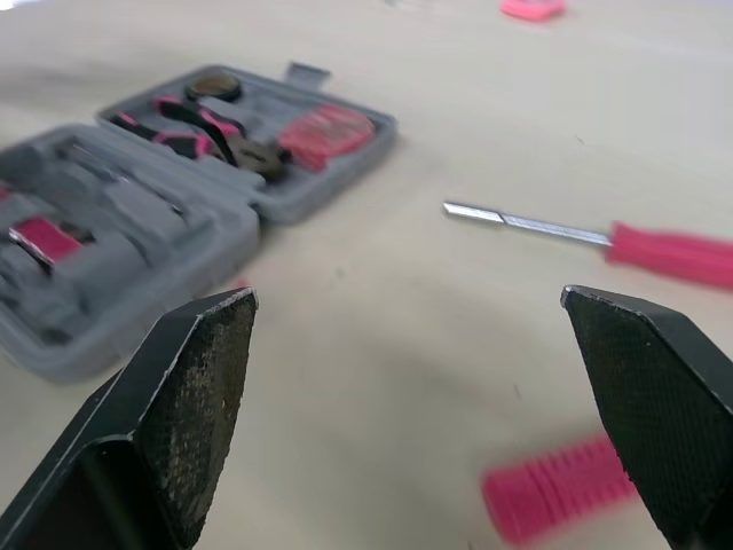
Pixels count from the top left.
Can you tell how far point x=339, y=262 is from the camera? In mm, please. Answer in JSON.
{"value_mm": 233}
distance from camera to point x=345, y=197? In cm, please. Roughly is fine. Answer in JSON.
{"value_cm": 27}
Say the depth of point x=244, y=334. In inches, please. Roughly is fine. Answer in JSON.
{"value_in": 4}
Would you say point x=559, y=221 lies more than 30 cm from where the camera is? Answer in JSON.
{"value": false}
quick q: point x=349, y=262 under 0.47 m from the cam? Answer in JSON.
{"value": true}
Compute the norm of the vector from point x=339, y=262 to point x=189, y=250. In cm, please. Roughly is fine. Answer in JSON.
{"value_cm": 8}
